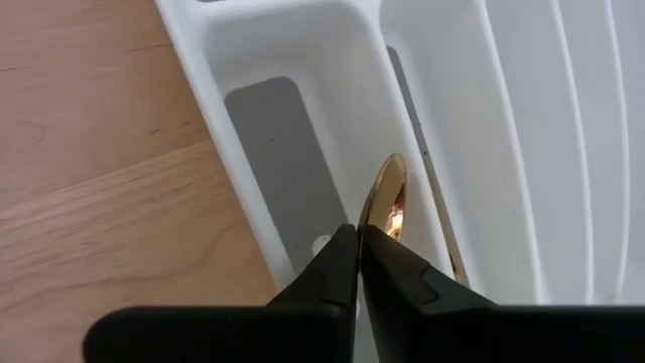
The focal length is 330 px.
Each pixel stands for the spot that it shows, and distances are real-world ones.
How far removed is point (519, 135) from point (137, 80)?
0.657 ft

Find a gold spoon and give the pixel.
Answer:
(386, 197)

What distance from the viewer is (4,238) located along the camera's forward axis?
9.1 cm

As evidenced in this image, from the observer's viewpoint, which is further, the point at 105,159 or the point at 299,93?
the point at 299,93

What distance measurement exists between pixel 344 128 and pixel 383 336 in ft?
0.28

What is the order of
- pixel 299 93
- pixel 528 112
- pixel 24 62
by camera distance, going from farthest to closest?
1. pixel 528 112
2. pixel 299 93
3. pixel 24 62

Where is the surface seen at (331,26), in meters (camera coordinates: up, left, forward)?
(0.063, -0.002, 0.129)

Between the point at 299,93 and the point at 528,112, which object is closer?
the point at 299,93

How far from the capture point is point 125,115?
10.6 cm

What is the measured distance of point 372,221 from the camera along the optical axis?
0.366 ft

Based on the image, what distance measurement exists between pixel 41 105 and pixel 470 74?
178 millimetres

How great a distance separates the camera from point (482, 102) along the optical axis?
0.568 feet

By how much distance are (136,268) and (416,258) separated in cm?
8.9

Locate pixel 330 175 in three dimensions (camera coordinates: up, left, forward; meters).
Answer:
(0.004, -0.002, 0.137)

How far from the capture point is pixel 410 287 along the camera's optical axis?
0.07 m

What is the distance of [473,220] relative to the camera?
17.8 cm

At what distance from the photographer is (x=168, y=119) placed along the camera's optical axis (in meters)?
0.11

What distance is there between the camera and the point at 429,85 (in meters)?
0.17
